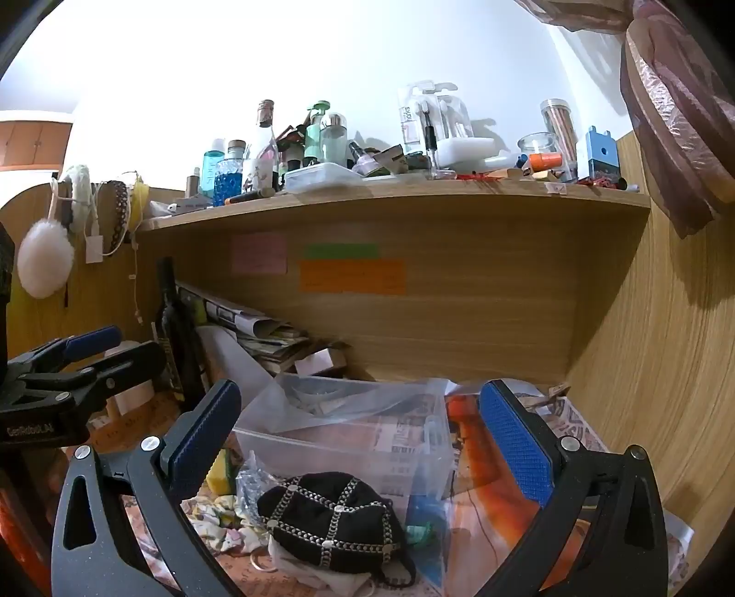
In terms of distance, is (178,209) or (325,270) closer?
(178,209)

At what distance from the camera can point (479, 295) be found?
45.0cm

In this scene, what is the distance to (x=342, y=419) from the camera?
0.433 metres

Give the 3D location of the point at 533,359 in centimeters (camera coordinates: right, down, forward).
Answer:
(30.9, 10.0, 43.5)

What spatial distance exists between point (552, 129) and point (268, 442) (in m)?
0.589

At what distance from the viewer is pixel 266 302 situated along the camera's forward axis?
22.73 inches

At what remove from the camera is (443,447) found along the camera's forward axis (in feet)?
0.890

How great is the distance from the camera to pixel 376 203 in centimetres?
30.1

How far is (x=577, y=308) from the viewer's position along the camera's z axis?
0.384m

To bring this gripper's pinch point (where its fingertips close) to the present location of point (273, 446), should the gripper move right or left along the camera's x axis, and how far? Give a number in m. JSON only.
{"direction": "left", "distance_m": 0.100}

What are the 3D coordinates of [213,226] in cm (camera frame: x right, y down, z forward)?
(-25.6, -13.5, 43.3)

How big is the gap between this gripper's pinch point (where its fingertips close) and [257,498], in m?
0.207

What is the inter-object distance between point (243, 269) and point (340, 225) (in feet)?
0.794

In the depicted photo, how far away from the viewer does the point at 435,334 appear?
0.485m

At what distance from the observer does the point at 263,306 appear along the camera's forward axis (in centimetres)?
58.1

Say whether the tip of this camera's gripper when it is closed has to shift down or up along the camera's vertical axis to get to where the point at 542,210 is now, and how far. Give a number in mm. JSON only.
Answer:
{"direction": "up", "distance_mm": 156}

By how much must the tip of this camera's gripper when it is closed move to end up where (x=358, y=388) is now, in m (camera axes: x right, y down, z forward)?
(-0.005, 0.095, 0.300)

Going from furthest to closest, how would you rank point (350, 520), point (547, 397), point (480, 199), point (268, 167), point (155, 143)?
point (155, 143), point (547, 397), point (268, 167), point (480, 199), point (350, 520)

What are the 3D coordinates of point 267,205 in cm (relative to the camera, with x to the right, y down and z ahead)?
(-10.6, -11.2, 29.7)

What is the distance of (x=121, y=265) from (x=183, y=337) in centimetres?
19.2

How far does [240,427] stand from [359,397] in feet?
0.682

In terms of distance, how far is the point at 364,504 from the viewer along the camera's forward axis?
0.680ft

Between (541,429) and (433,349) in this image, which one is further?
(433,349)

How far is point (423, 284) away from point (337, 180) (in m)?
0.268

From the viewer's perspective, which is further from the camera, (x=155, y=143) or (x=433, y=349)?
(x=155, y=143)

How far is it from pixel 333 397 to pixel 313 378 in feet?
0.189

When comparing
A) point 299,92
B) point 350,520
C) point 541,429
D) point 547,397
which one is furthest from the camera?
point 299,92
